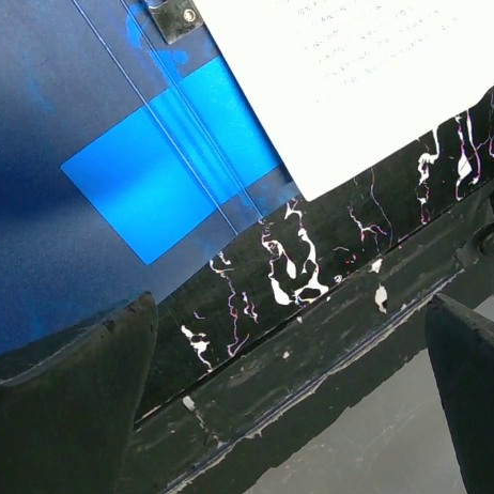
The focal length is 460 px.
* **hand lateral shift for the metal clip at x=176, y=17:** Left 5.6 cm
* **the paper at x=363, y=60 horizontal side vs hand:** Right
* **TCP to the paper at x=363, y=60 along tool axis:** 18.4 cm
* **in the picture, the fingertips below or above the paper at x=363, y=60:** Below
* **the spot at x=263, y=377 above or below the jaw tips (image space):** Below
